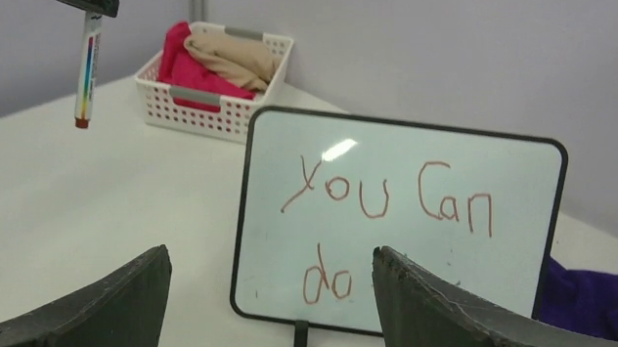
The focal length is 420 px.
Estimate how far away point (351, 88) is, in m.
0.791
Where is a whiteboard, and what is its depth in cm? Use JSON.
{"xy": [445, 193], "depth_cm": 39.7}
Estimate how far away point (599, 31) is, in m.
0.531
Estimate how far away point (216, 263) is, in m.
0.496
